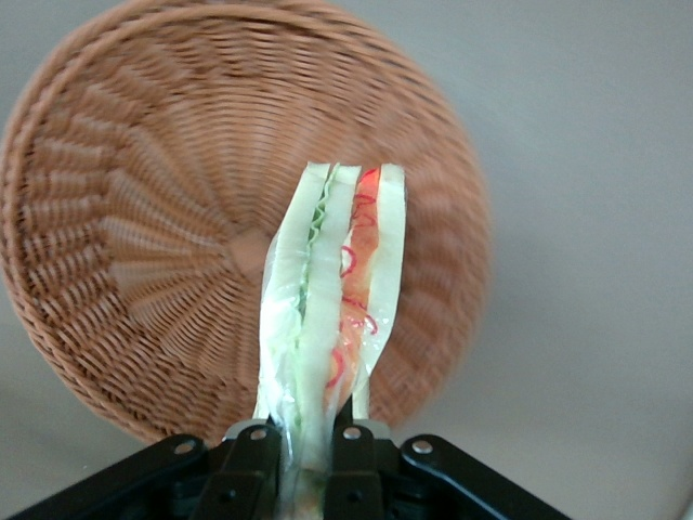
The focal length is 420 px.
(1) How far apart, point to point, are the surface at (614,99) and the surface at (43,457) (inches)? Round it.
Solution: 21 inches
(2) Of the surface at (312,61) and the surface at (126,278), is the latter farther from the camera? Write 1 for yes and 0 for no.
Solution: 1
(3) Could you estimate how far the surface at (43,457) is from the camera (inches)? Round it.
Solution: 14 inches
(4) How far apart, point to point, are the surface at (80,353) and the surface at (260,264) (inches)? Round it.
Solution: 5 inches
